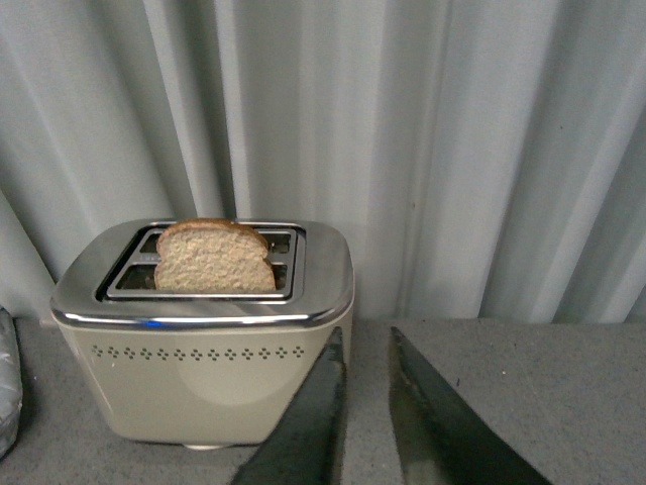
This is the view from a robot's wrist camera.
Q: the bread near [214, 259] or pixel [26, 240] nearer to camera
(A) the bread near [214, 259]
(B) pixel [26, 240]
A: (A) the bread near [214, 259]
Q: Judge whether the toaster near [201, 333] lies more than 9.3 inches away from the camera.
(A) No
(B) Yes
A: (B) Yes
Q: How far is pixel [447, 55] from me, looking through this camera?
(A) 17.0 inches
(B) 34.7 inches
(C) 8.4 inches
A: (A) 17.0 inches
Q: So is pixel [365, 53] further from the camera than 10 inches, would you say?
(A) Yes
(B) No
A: (A) Yes
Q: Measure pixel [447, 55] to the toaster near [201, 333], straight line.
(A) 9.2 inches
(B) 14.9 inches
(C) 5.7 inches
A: (B) 14.9 inches
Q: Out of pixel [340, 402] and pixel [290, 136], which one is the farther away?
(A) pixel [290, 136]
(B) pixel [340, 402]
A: (A) pixel [290, 136]
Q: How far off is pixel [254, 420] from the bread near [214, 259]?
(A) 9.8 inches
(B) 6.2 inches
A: (B) 6.2 inches
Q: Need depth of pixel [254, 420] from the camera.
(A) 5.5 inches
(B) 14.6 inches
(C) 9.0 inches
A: (B) 14.6 inches
